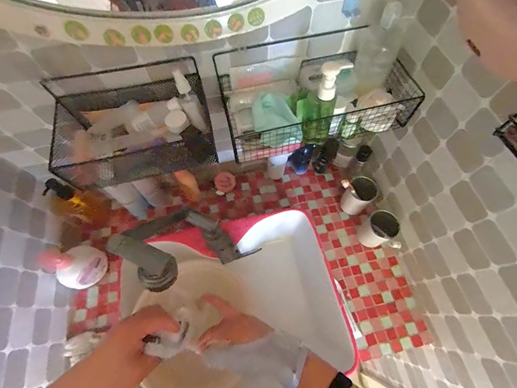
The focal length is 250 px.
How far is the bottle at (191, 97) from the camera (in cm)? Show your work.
Edge pixels: (174, 69), (205, 133)
Physical size ~ 13.1 cm
Size in pixels = sqrt((205 - 174)**2 + (133 - 69)**2) = 71 px
Distance from the camera = focal length * physical size / size in pixels = 250 * 13.1 / 71 = 46.1 cm
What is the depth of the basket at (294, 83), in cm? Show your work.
Edge pixels: (228, 129), (421, 87)
Physical size ~ 37.6 cm
Size in pixels = sqrt((421 - 228)**2 + (129 - 87)**2) = 198 px
Distance from the camera = focal length * physical size / size in pixels = 250 * 37.6 / 198 = 47.5 cm
